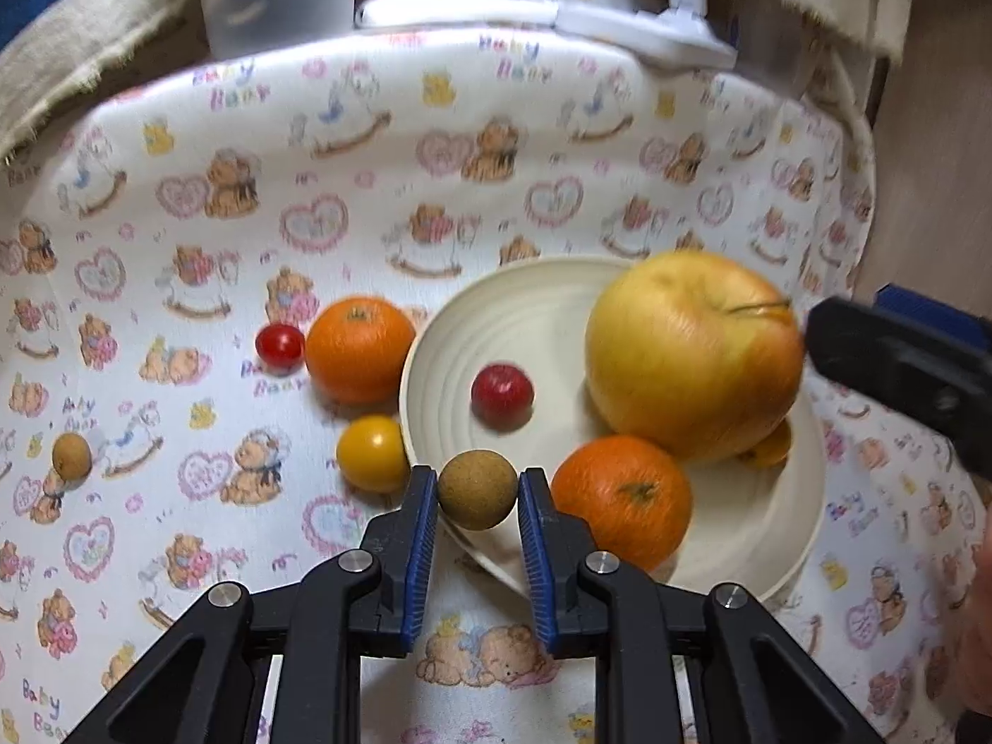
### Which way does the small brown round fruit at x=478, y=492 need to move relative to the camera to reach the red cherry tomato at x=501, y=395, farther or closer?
Farther.

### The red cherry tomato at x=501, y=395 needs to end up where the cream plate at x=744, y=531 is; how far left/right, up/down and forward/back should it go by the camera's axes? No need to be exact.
Right: 10 cm, then down: 6 cm, then back: 3 cm.

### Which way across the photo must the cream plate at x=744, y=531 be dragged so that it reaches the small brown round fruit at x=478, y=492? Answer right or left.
Left.

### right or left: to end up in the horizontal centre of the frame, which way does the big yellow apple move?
Left.

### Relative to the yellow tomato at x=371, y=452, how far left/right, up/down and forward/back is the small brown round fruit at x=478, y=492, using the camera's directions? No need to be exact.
Right: 4 cm, then down: 0 cm, then back: 3 cm.

